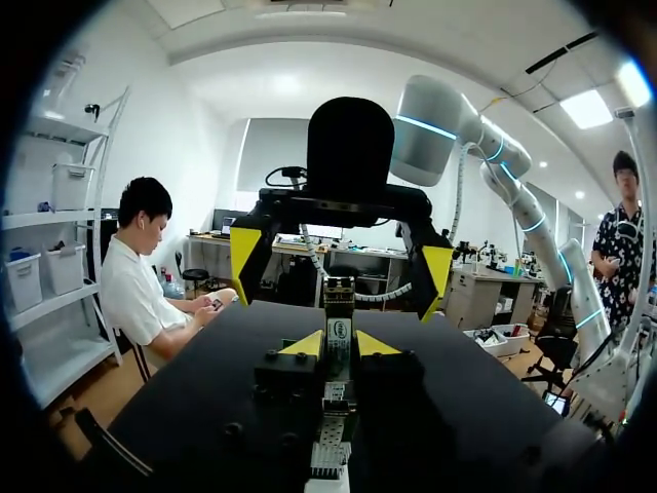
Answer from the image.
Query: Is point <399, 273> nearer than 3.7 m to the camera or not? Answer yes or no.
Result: yes
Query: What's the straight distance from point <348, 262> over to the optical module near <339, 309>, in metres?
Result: Going straight from point <348, 262> to the optical module near <339, 309> covers 2.75 m.
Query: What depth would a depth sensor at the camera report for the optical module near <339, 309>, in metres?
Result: The camera is separated from the optical module near <339, 309> by 0.10 m.
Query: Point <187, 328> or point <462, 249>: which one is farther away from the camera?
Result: Of point <187, 328> and point <462, 249>, the more remote from the camera is point <462, 249>.
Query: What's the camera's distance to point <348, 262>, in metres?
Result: The range from the camera to point <348, 262> is 2.85 m.
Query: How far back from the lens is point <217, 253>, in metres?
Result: Point <217, 253> has a depth from the camera of 2.75 m.
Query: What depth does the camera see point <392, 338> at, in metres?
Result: The range from the camera to point <392, 338> is 0.50 m.
